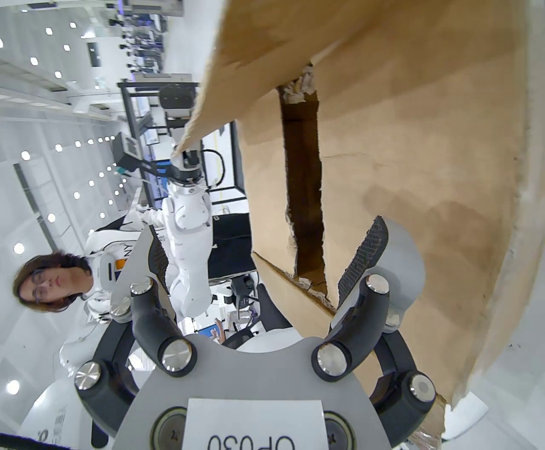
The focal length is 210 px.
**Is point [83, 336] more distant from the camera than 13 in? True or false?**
true

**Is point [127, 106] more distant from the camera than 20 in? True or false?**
true

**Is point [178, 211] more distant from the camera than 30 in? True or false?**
false

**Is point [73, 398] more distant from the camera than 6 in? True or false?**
true

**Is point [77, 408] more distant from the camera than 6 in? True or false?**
true

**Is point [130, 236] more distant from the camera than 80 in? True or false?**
false

